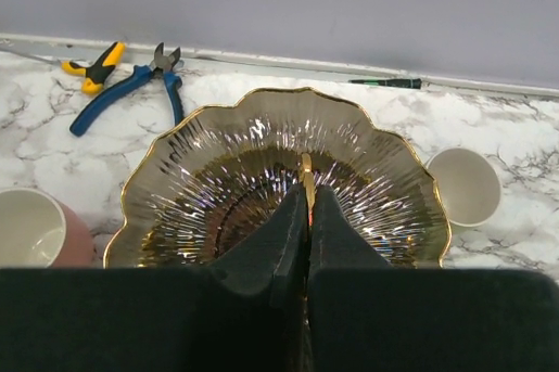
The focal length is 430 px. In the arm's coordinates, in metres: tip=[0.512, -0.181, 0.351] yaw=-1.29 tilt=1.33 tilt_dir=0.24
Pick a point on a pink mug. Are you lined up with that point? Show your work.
Pink mug: at (30, 229)
Where the gripper would land if lowered vertically: (268, 294)
Offset right in the image ~ -0.227 m
Offset up in the image ~ 0.048 m
Image right, in the arm's axes = (cos(yaw), sin(yaw)) = (cos(-1.29), sin(-1.29)) = (0.277, -0.961)
Image up, in the arm's axes = (-sin(yaw), cos(yaw)) = (0.961, 0.277)
Move = offset right * image right + offset up * image up = -0.227 * (0.277, -0.961) + 0.048 * (0.961, 0.277) = (-0.017, 0.231) m
Goal = tip + move = (0.512, -0.181) + (-0.017, 0.231) = (0.495, 0.050) m
Length of the move = sqrt((-0.017)**2 + 0.231**2) = 0.232 m
Lined up (within 0.02 m)? 0.232 >= 0.02, so no
